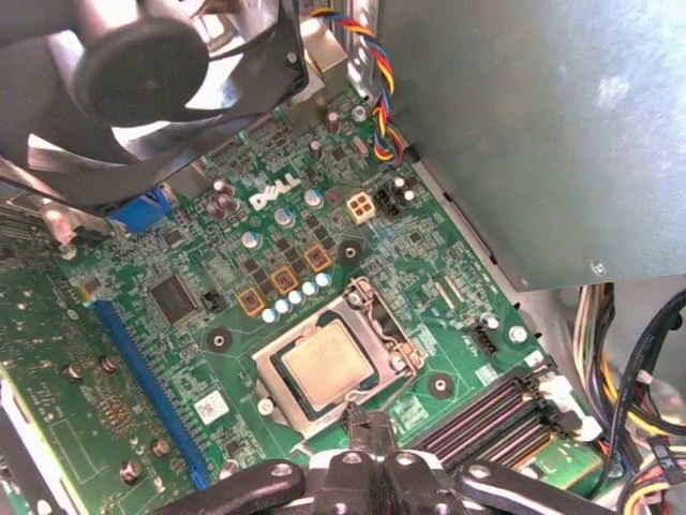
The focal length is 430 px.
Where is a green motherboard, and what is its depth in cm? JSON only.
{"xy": [191, 283], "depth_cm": 20.8}
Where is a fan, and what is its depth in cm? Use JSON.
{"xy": [120, 90], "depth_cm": 11.1}
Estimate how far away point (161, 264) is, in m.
0.210
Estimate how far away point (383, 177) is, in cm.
21.3
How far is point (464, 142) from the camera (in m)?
0.168
